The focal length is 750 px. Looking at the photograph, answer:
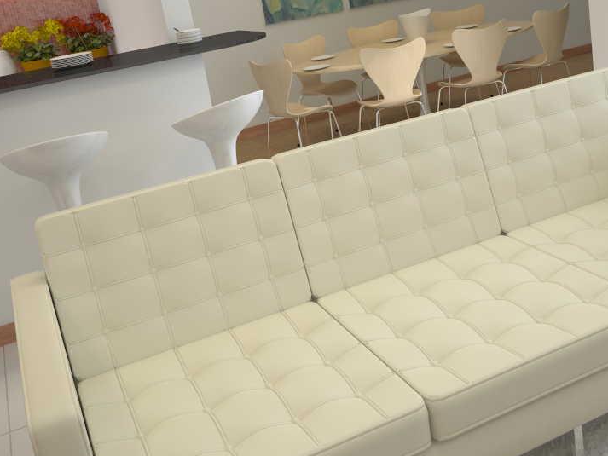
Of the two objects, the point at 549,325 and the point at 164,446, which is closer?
the point at 164,446

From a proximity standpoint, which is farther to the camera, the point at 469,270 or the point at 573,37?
the point at 573,37

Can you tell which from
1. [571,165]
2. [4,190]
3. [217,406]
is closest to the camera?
[217,406]

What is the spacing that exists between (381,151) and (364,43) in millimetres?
4379

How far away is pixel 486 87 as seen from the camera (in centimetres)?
768

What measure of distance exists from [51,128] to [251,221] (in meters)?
1.55

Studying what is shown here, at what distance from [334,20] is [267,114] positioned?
3.80 feet

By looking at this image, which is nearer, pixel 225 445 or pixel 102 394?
pixel 225 445

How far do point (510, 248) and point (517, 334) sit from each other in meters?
0.60

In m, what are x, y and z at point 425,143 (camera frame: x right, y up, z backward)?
(0.44, 0.31, -2.72)

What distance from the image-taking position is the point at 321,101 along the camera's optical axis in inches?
294

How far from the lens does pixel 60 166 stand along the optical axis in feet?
10.3

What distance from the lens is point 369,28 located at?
6.83 meters

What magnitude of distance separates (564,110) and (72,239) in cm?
190

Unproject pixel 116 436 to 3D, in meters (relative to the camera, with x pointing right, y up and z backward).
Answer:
(-0.49, -0.54, -2.05)

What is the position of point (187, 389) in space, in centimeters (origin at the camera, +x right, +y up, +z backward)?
(-33, -45, -219)

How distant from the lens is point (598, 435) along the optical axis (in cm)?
237

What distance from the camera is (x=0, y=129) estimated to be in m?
3.49

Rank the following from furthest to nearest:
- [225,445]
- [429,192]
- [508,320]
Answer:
[429,192]
[508,320]
[225,445]

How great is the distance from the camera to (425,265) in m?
2.68

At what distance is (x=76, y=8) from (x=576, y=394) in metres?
5.53

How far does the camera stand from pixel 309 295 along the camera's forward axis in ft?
8.43

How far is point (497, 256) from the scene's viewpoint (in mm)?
2682
